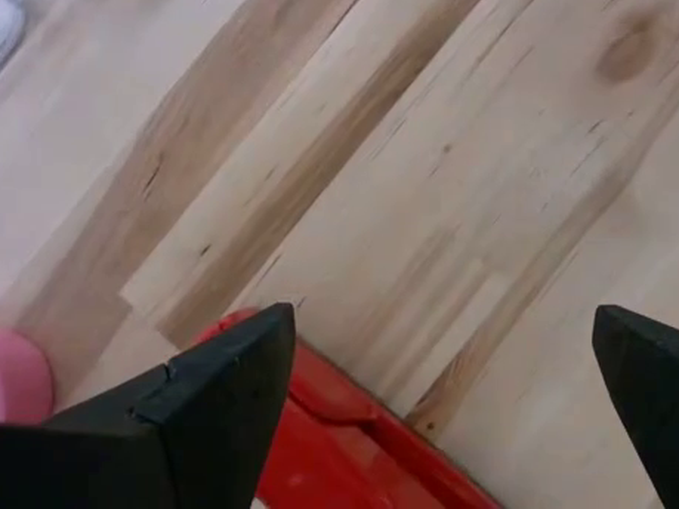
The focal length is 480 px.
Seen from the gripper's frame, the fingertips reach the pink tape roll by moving 18 cm left, 6 cm down and 7 cm forward.
